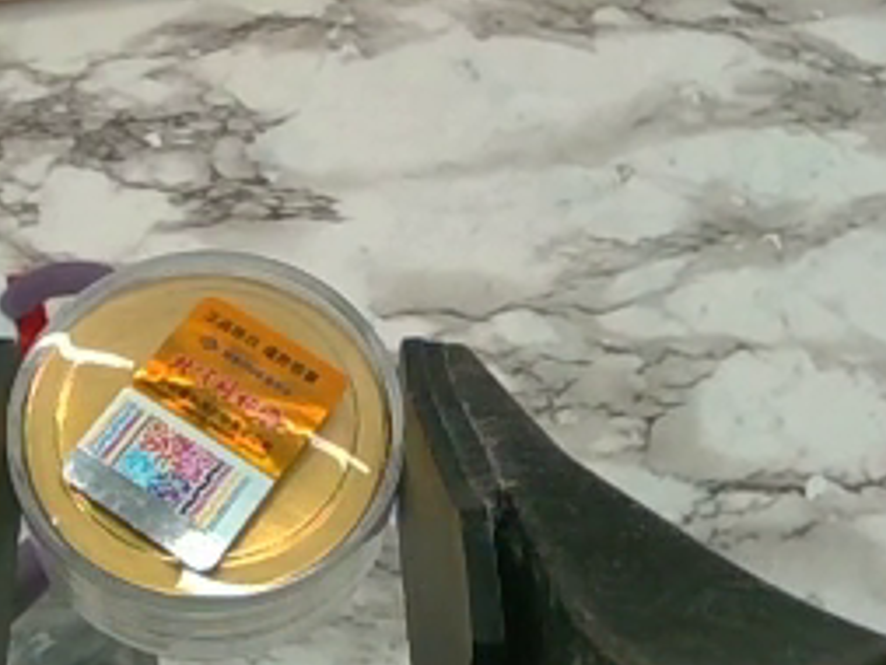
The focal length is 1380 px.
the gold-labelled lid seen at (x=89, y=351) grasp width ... 4 centimetres
